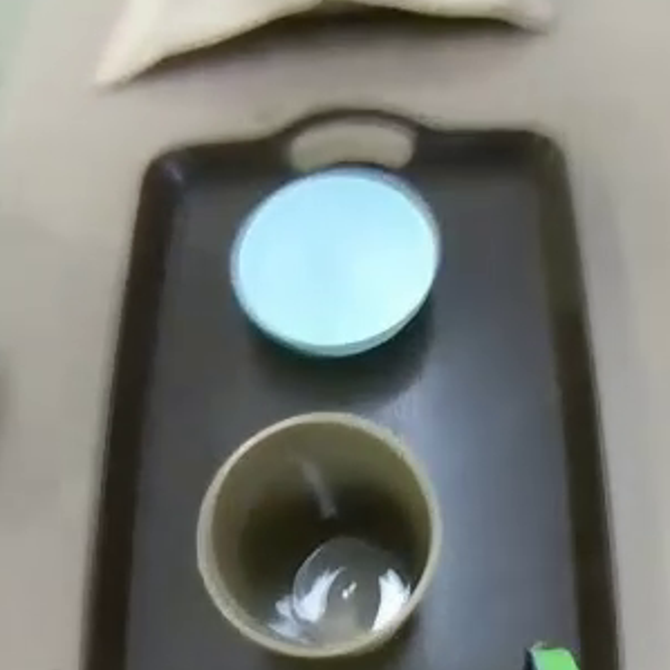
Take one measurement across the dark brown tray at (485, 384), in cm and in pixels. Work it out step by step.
Actual span ≈ 28.3 cm
Edge pixels: (106, 443), (597, 443)
Span in pixels = 597 - 106 = 491 px
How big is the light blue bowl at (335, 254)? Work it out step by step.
Actual span ≈ 11.8 cm
Edge pixels: (231, 262), (438, 262)
Span in pixels = 438 - 231 = 207 px
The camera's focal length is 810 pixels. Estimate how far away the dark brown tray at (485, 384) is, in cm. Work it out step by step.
Distance from the camera = focal length · actual span / span in pixels = 810 · 28.3 / 491 = 46.7 cm
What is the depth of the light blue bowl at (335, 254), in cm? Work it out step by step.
Distance from the camera = focal length · actual span / span in pixels = 810 · 11.8 / 207 = 46.2 cm
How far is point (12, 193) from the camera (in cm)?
56.6
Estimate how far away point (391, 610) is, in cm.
43.1
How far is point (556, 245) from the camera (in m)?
0.501
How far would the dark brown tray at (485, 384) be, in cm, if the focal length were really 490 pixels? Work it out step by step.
Distance from the camera = focal length · actual span / span in pixels = 490 · 28.3 / 491 = 28.2 cm
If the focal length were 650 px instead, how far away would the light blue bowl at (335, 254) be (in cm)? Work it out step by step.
Distance from the camera = focal length · actual span / span in pixels = 650 · 11.8 / 207 = 37.1 cm
